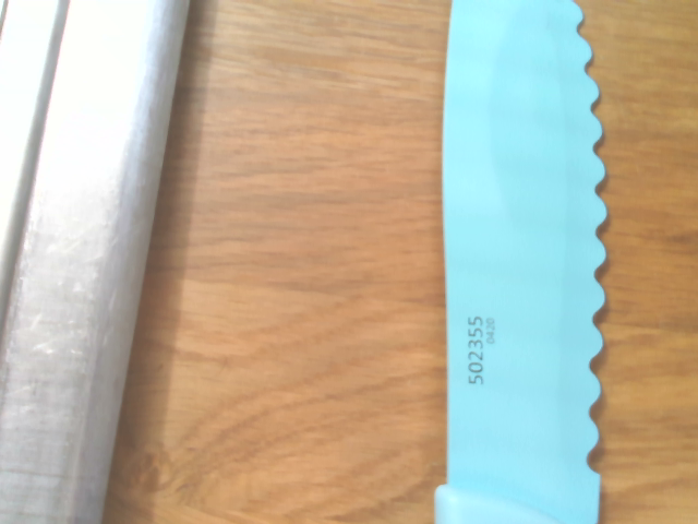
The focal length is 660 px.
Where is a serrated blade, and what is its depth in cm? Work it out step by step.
Pixel: (525, 210)
Edges: (446, 260), (600, 263)
Apparent span = sqrt((600 - 446)^2 + (263 - 260)^2) = 154 px
Physical span: about 3.5 cm
Distance = focal length * physical span / apparent span = 660 * 3.5 / 154 = 15.0 cm
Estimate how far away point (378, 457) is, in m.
0.145
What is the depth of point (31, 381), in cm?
13.4
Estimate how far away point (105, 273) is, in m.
0.139
